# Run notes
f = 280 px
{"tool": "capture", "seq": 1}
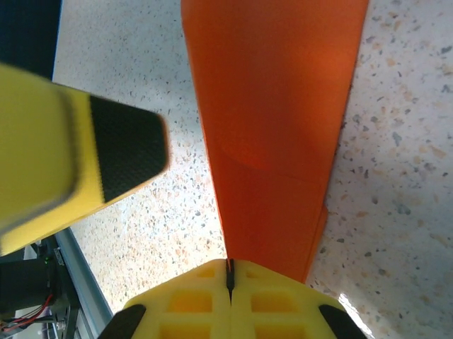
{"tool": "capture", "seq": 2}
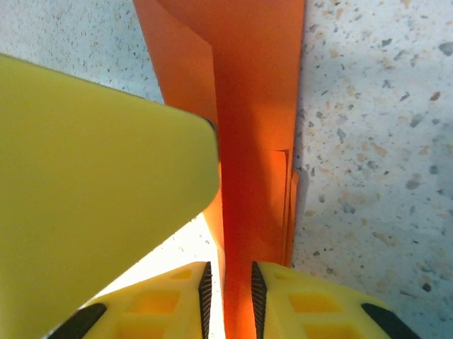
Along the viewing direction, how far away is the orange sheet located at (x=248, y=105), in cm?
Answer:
10.1
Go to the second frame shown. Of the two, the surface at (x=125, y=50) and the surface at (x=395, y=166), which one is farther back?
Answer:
surface at (x=125, y=50)
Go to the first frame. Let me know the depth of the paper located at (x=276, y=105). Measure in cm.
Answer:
11.8
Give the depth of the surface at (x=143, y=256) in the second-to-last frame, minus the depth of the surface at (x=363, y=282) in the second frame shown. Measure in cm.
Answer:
12.8
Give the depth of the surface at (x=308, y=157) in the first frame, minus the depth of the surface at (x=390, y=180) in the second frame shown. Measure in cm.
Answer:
3.2
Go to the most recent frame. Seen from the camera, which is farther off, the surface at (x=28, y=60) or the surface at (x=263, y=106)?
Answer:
surface at (x=28, y=60)
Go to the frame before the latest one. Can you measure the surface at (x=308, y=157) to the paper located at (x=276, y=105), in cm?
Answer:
2.7
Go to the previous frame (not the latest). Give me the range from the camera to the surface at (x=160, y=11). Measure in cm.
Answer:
21.2
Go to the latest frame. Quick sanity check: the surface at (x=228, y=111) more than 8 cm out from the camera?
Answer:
Yes
